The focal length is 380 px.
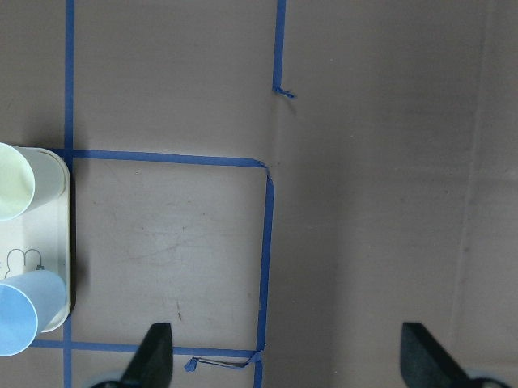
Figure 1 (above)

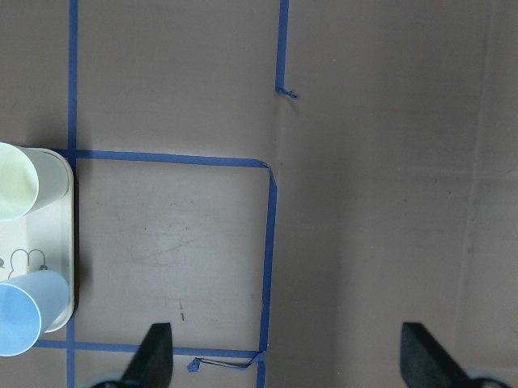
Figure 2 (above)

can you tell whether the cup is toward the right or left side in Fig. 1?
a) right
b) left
b

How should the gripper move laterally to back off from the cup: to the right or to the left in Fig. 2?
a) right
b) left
a

